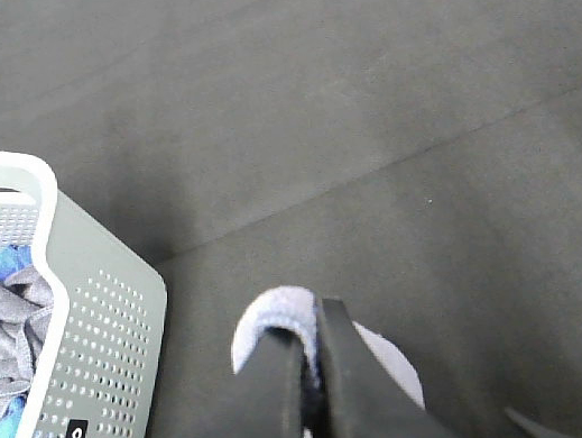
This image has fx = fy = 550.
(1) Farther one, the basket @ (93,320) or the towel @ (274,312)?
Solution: basket
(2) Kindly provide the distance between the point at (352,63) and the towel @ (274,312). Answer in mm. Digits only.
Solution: 526
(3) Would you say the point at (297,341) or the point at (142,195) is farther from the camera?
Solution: point at (142,195)
